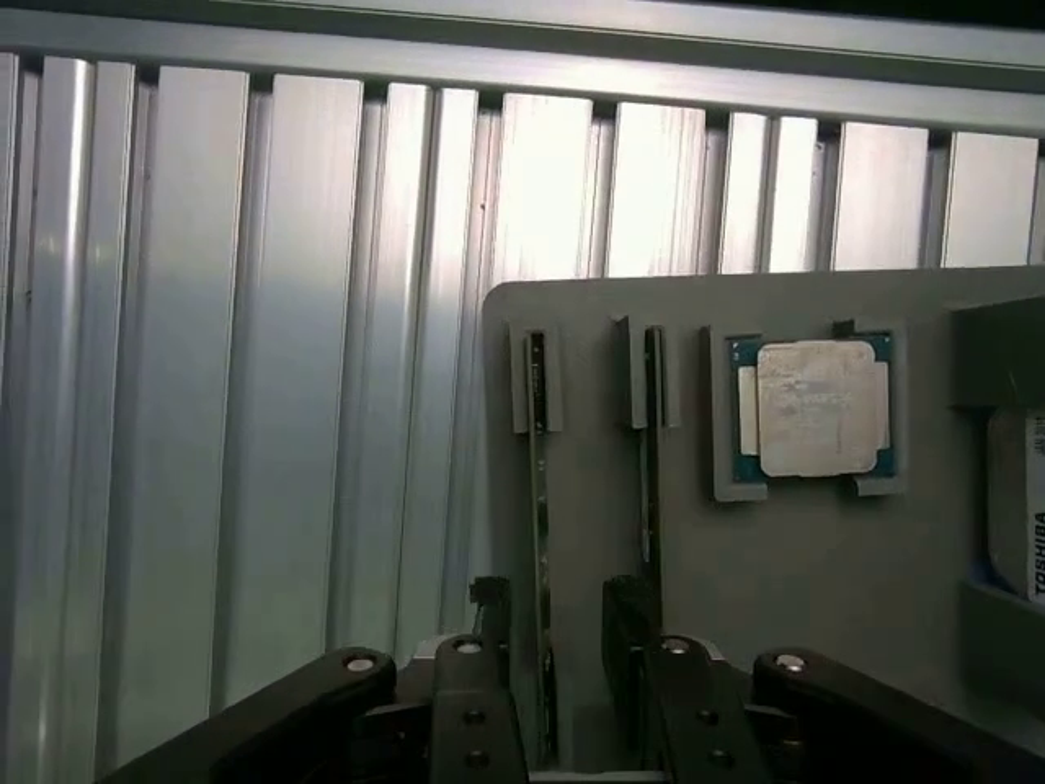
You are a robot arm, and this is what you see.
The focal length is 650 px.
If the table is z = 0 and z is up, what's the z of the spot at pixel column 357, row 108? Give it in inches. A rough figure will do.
0 inches
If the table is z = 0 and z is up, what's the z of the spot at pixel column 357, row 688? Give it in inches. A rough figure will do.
5 inches
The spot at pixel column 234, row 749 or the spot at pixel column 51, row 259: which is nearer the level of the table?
the spot at pixel column 51, row 259
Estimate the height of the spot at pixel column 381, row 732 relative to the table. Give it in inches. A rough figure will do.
5 inches
